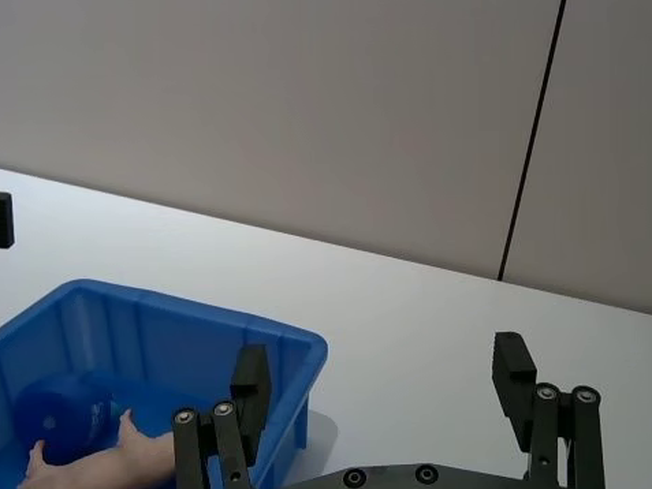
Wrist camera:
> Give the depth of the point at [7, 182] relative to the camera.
Somewhere near 64cm.
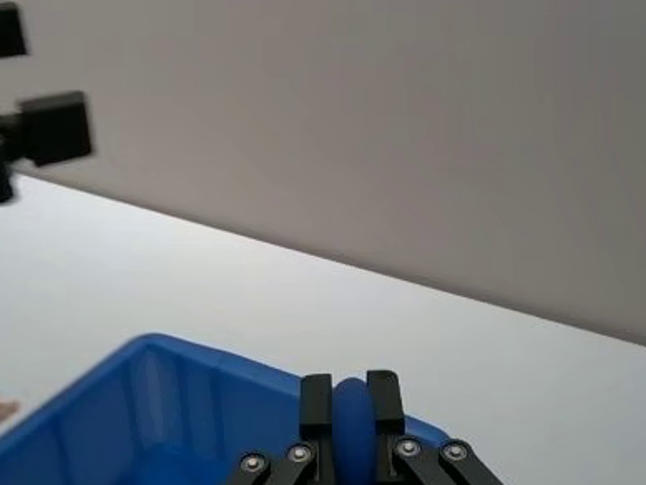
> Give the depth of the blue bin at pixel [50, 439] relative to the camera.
Somewhere near 30cm.
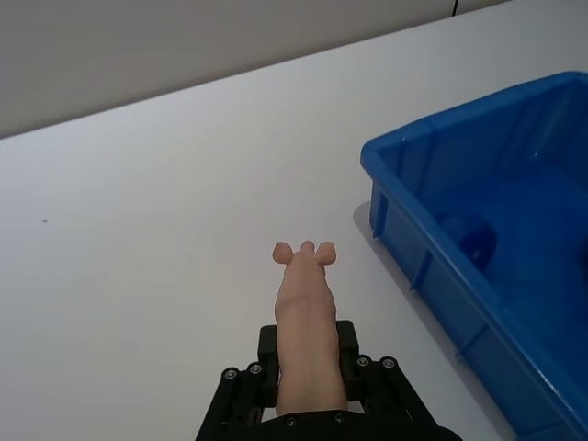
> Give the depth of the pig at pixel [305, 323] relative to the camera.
Somewhere near 16cm.
